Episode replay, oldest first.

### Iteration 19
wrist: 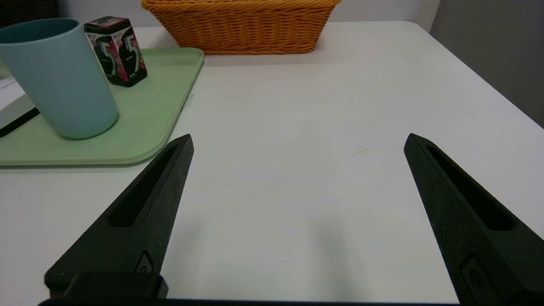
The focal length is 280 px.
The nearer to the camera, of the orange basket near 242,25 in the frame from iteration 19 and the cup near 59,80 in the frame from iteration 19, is the cup.

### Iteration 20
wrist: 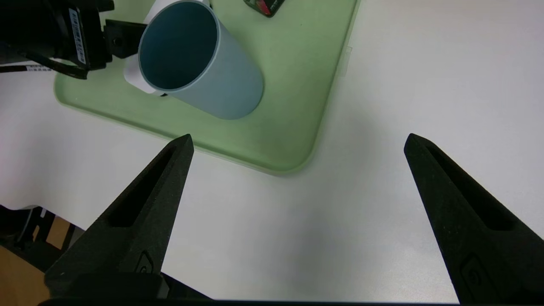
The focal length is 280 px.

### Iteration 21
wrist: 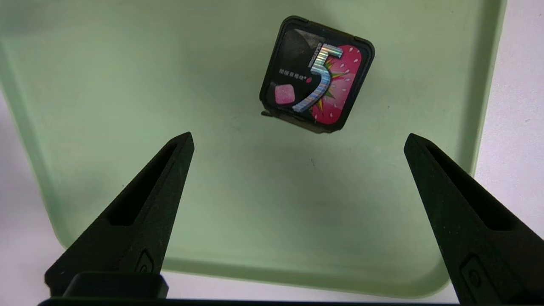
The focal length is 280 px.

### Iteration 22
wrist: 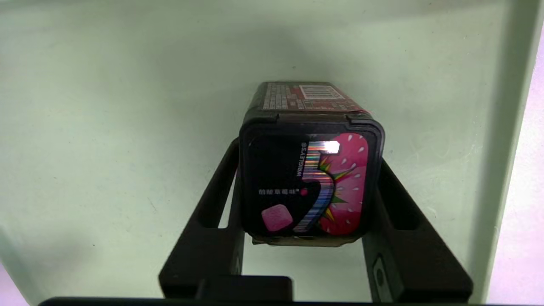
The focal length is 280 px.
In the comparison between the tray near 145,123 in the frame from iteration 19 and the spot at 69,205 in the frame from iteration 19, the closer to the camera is the spot at 69,205 in the frame from iteration 19.
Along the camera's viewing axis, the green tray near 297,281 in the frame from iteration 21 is twenty-five centimetres out.
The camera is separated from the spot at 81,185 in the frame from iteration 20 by thirty-six centimetres.
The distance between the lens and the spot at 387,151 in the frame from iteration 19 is twenty-seven centimetres.
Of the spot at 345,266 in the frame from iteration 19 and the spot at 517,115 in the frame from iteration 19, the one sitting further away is the spot at 517,115 in the frame from iteration 19.
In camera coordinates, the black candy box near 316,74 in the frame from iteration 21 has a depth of twelve centimetres.
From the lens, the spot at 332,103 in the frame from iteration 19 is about thirty-four centimetres away.
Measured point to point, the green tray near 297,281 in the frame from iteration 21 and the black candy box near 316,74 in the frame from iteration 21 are twenty centimetres apart.
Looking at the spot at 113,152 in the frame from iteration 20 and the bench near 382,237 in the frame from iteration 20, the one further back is the spot at 113,152 in the frame from iteration 20.
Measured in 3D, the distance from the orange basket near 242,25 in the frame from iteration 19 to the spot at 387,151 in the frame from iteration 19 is twenty-nine centimetres.
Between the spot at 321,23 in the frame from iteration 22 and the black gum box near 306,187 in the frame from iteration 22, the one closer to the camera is the black gum box near 306,187 in the frame from iteration 22.
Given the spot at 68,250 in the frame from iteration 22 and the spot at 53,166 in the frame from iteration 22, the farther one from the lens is the spot at 68,250 in the frame from iteration 22.
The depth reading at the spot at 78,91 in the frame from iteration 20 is thirty-eight centimetres.
